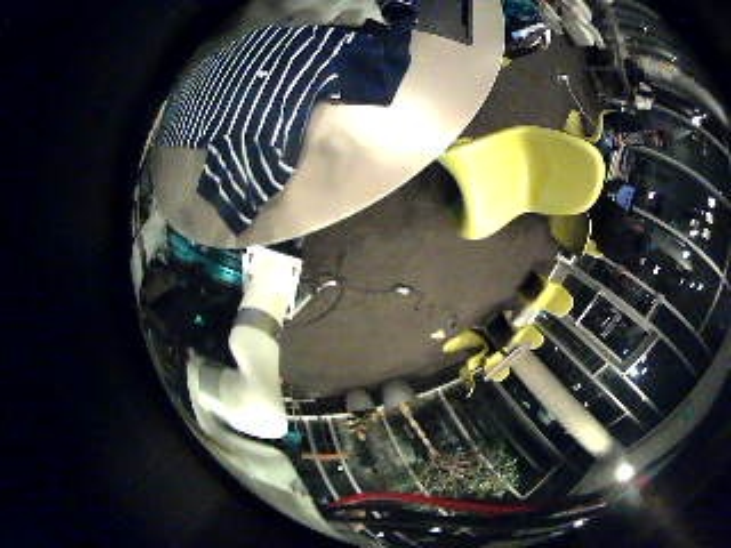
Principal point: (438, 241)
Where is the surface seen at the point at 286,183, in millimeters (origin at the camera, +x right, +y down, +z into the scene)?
(-228, -86, 195)

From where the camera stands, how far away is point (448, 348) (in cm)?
232.5

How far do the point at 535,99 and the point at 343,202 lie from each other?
72.27 inches

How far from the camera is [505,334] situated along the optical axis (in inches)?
104.12

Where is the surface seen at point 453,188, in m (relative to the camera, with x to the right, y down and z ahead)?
(0.107, -0.381, 1.202)

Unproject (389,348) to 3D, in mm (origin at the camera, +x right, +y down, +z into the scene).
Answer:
(-565, 1232, 1734)

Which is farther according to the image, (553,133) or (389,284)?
(389,284)

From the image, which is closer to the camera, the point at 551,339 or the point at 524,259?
the point at 524,259

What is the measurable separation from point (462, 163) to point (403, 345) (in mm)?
2022

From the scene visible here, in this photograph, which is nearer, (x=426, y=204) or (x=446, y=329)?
(x=426, y=204)

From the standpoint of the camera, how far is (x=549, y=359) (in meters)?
3.500

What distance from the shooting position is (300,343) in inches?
45.57

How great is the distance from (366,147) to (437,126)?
0.420 feet

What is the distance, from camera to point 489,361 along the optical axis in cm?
253.8

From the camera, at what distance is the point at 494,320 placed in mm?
2811

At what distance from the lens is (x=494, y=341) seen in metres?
2.311

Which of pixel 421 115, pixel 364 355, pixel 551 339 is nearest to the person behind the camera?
pixel 421 115

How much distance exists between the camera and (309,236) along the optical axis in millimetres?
886

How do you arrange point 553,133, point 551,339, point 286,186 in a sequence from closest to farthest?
1. point 286,186
2. point 553,133
3. point 551,339

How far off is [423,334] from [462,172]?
187.1cm

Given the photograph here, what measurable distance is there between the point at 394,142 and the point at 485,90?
0.222 meters

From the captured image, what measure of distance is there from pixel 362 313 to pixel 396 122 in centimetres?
149.0

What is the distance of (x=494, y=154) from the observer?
69.6 cm
